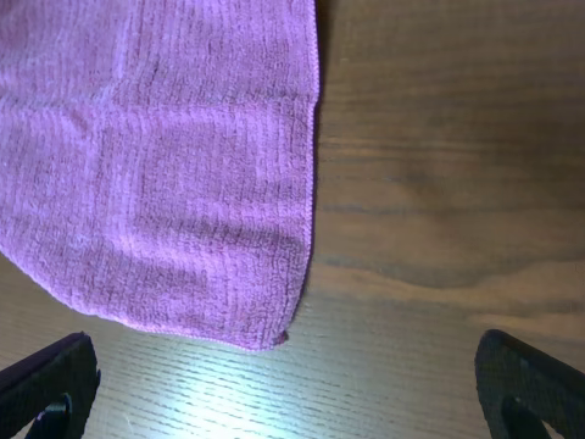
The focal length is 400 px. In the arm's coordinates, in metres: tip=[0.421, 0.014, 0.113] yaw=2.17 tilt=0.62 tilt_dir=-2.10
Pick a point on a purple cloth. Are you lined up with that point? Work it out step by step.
Purple cloth: at (120, 148)
Spot straight below the gripper: (347, 310)
Error right in the image ≈ -0.145 m
Error up in the image ≈ 0.098 m
Image right, in the arm's axes = (cos(yaw), sin(yaw)) = (cos(2.17), sin(2.17)) = (-0.564, 0.826)
Image up, in the arm's axes = (-sin(yaw), cos(yaw)) = (-0.826, -0.564)
Move = error right × image right + error up × image up = -0.145 × (-0.564, 0.826) + 0.098 × (-0.826, -0.564) = (0.001, -0.175) m
Target = tip + move = (0.421, 0.014) + (0.001, -0.175) = (0.422, -0.161) m
Distance to move = √(0.001² + (-0.175)²) = 0.175 m
Lined up (within 0.02 m)? 0.175 ≥ 0.02, so no
